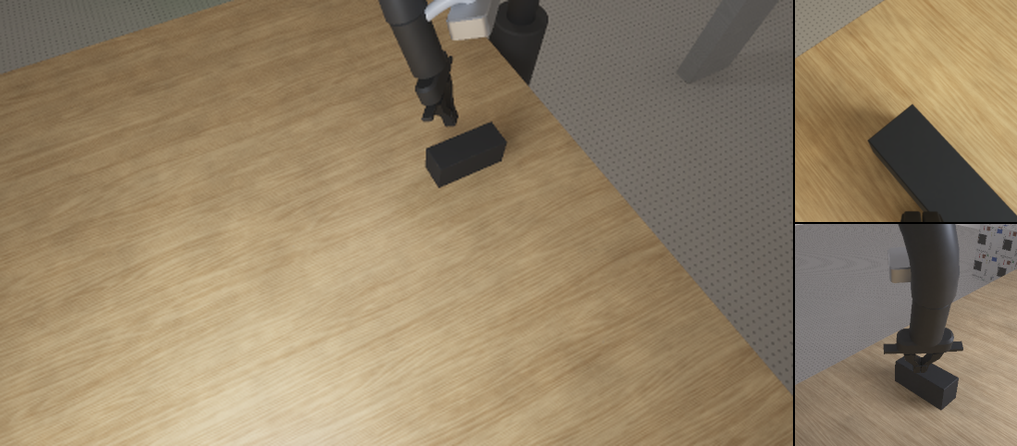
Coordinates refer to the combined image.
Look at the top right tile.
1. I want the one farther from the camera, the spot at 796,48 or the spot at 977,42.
the spot at 796,48
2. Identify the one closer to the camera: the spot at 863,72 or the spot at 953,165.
the spot at 953,165
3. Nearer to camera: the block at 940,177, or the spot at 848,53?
the block at 940,177
